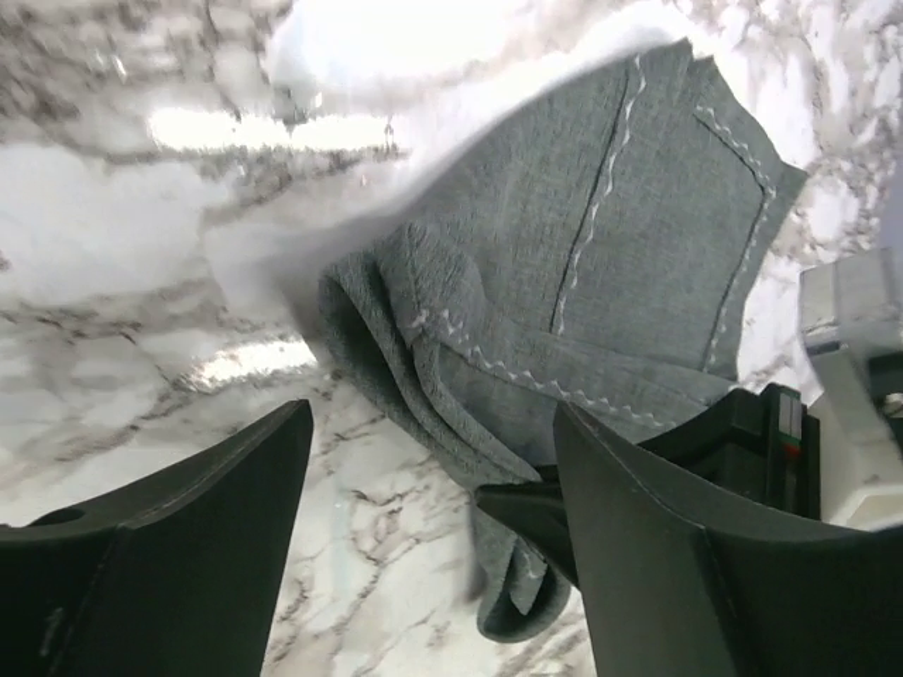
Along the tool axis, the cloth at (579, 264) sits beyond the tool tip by 11.7 centimeters.
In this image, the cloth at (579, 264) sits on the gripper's right.
